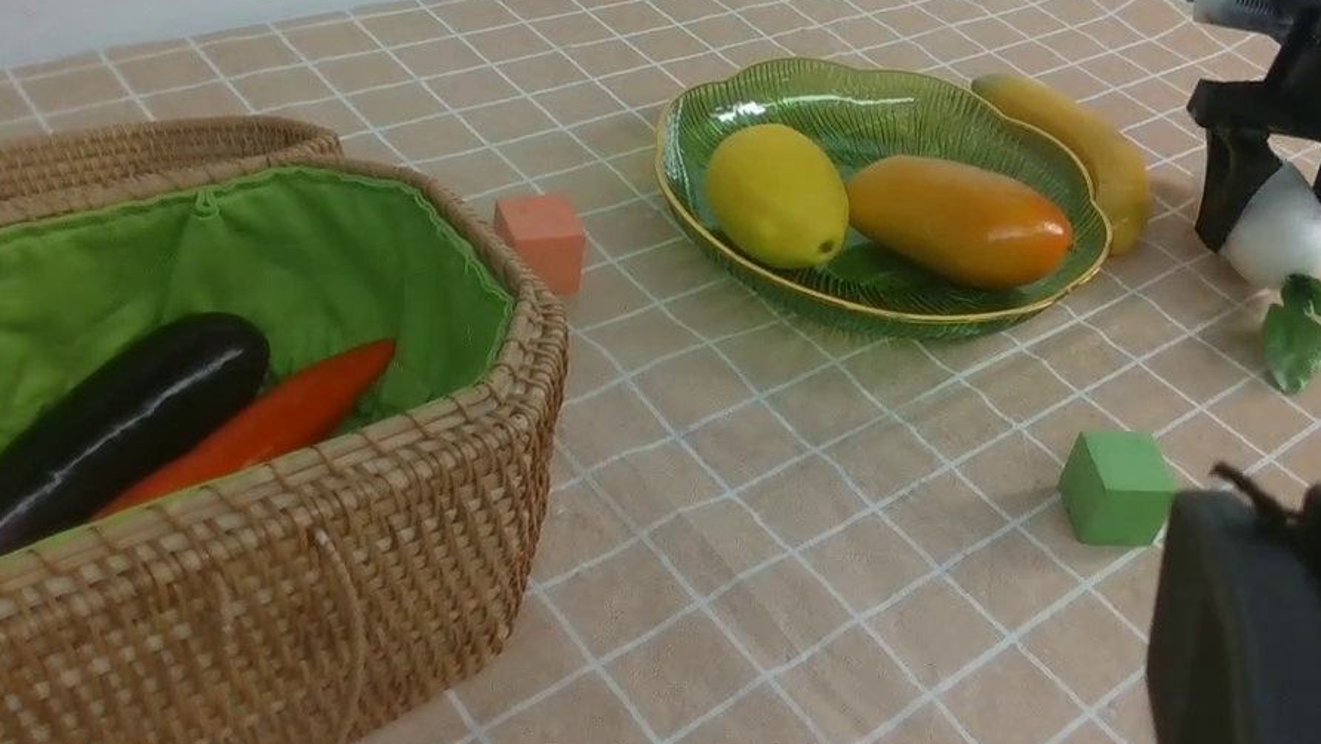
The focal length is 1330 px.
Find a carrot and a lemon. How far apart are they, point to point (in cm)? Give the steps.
Carrot: at (289, 420), depth ≈ 49.6 cm
Lemon: at (776, 187), depth ≈ 69.5 cm
Offset across the image ≈ 20.6 cm
Depth offset = 69.5 - 49.6 = 19.9 cm
Distance = √(offset across the image² + depth offset²) = √(20.6² + 19.9²) = 28.6 cm
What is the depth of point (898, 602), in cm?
56.2
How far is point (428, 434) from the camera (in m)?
0.40
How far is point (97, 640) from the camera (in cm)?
34.1
